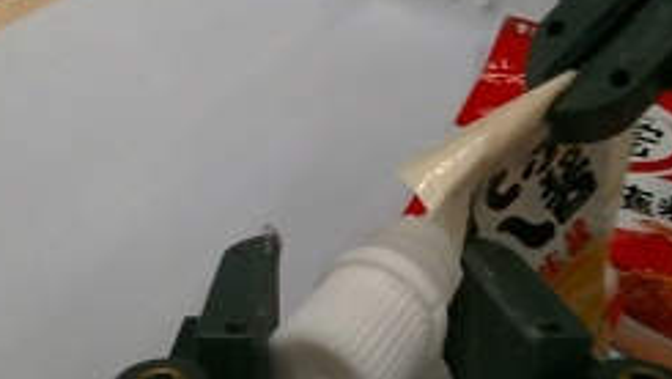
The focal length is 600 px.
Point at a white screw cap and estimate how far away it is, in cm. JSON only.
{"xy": [355, 341], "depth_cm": 7.7}
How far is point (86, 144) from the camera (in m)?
0.32
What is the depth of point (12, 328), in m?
0.25
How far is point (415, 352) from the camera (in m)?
0.08
